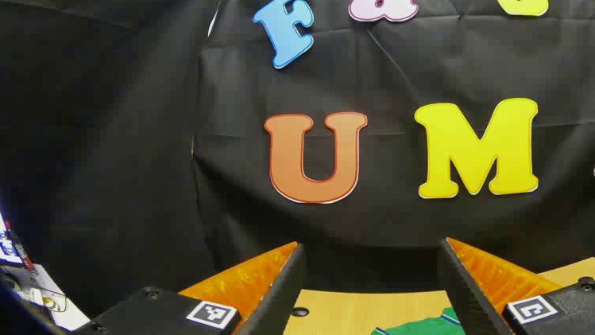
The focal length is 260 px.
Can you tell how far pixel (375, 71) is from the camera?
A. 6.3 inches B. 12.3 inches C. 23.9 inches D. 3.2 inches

C. 23.9 inches

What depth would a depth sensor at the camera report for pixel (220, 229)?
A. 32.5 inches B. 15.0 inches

A. 32.5 inches

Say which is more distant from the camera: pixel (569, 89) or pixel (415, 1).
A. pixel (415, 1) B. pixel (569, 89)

A. pixel (415, 1)

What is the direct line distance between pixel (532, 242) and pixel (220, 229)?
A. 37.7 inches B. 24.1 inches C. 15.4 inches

A. 37.7 inches

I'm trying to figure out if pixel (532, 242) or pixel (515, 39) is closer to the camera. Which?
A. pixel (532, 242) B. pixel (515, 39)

B. pixel (515, 39)

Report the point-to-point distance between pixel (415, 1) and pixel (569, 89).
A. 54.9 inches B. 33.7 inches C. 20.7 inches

C. 20.7 inches

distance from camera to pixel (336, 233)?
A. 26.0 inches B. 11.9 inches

A. 26.0 inches

